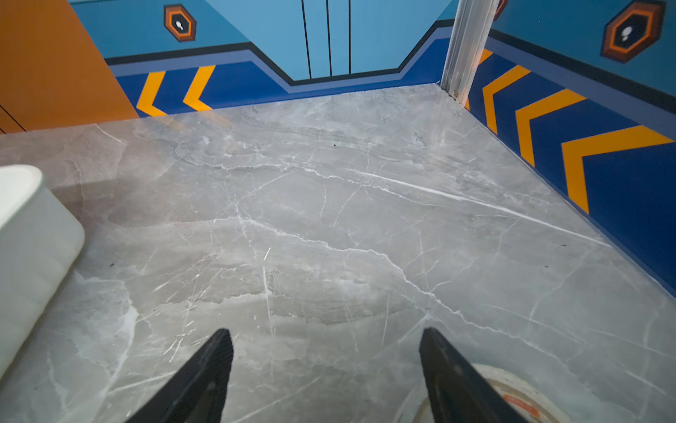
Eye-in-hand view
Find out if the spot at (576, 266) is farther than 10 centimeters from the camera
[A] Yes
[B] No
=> A
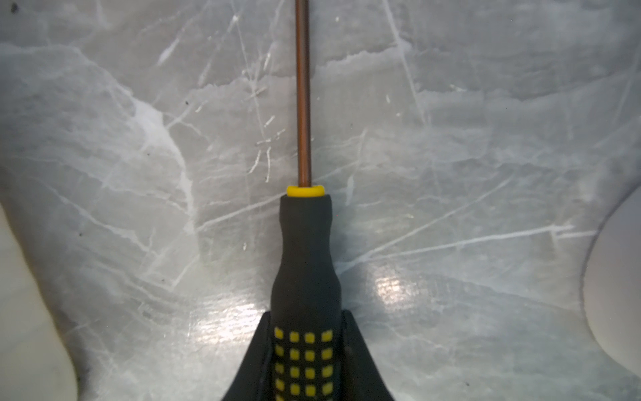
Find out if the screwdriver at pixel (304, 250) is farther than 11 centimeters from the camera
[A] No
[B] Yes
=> A
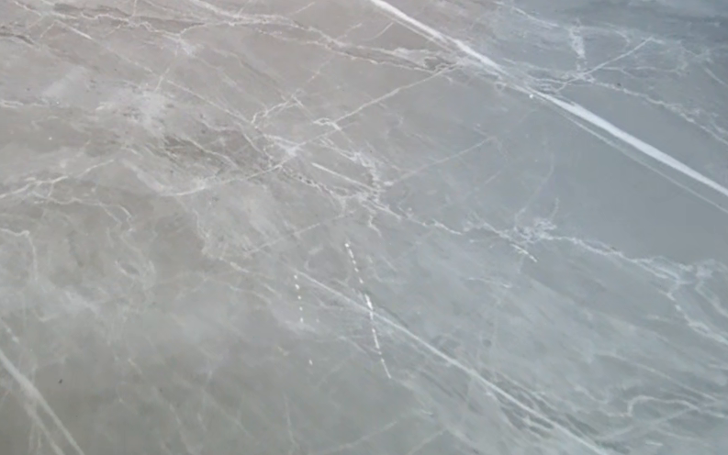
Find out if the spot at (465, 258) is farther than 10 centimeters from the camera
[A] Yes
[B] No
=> A
